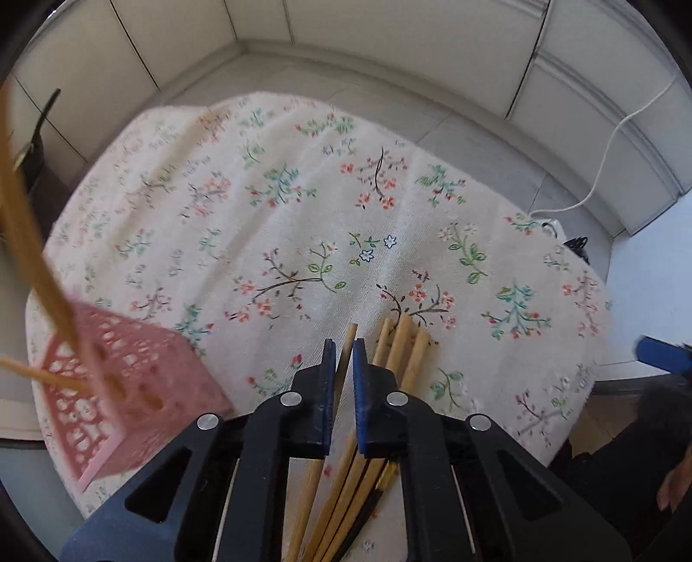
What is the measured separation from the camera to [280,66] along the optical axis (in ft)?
2.373

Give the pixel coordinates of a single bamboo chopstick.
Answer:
(347, 346)

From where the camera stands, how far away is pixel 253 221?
19.5 cm

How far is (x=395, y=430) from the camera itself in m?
0.070

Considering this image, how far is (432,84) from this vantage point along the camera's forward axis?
53.8cm

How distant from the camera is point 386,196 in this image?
194 millimetres

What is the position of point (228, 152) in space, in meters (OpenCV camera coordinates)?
(-0.117, -0.129, 0.223)

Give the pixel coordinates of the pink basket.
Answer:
(130,389)

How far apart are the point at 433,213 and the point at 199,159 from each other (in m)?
0.234

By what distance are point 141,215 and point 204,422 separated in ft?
0.806

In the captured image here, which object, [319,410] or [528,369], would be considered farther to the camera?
[528,369]

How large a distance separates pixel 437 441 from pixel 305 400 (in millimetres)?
43

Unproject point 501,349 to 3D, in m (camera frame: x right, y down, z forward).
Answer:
(0.105, 0.046, 0.156)

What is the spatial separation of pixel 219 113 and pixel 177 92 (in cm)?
95.6

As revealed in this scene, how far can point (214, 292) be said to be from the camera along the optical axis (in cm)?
18.0

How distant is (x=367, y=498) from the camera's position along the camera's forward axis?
126mm

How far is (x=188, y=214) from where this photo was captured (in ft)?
0.669

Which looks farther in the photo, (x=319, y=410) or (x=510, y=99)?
(x=510, y=99)
